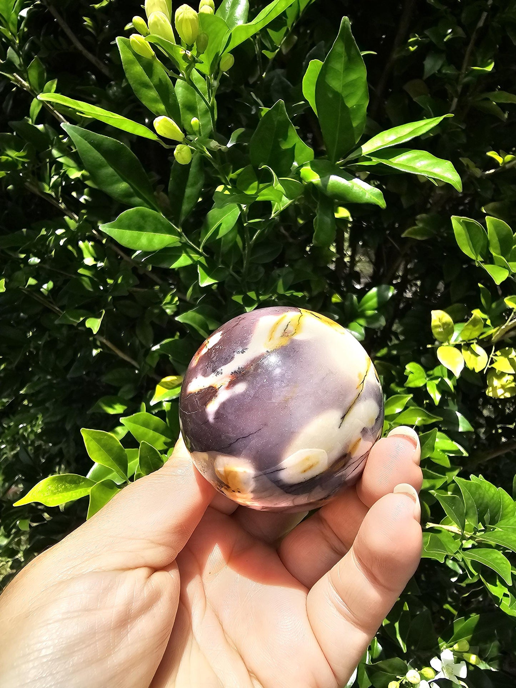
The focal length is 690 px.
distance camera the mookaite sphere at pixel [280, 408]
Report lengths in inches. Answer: 9.1 inches
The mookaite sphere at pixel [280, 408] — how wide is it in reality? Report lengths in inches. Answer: 2.7 inches
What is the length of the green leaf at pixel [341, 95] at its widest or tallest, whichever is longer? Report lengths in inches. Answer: 2.0 inches
